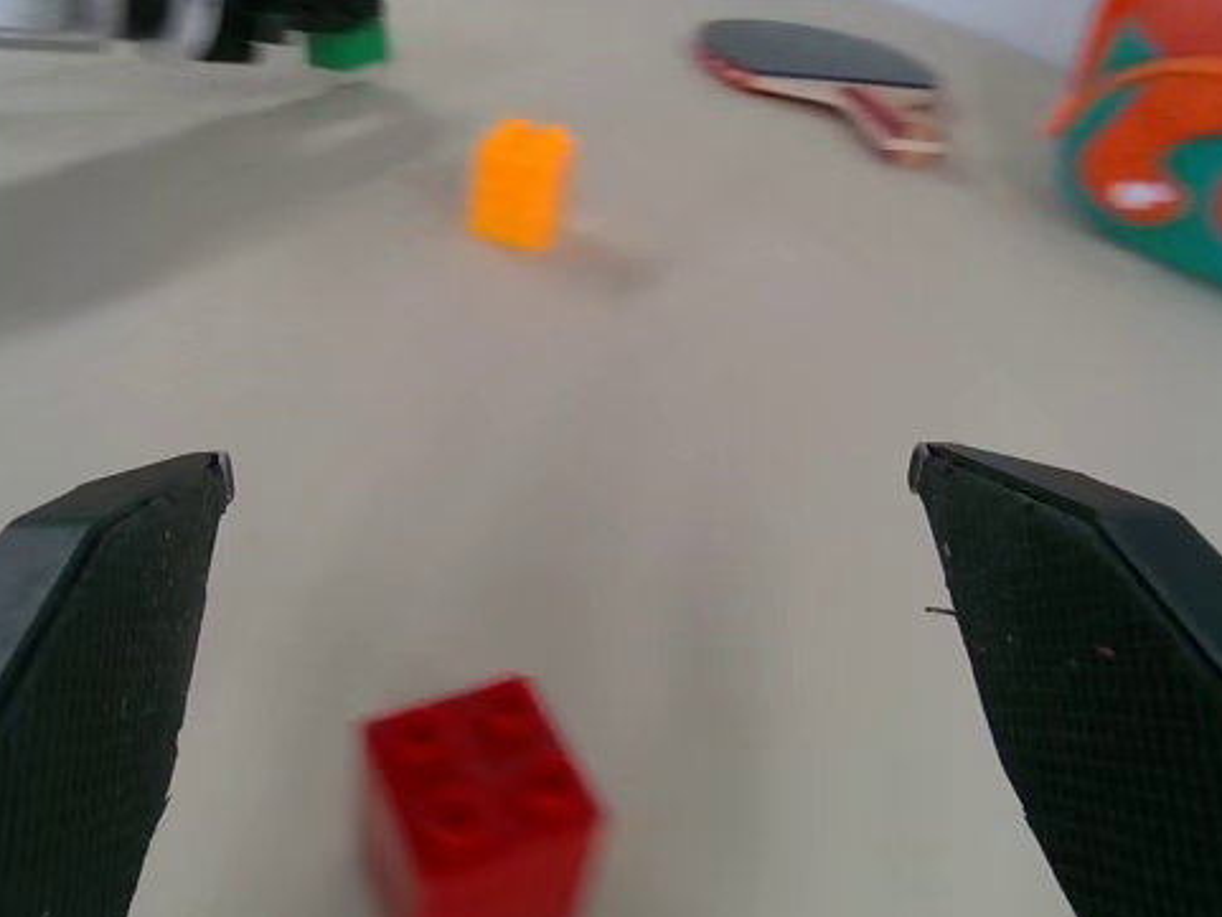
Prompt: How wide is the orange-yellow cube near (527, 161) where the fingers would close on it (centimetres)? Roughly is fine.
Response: 4 cm.

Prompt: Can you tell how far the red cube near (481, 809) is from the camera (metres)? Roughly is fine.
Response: 0.15 m.

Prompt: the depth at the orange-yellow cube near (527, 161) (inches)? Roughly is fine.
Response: 15 in.

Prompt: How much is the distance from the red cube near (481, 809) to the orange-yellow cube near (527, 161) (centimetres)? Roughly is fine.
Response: 27 cm.

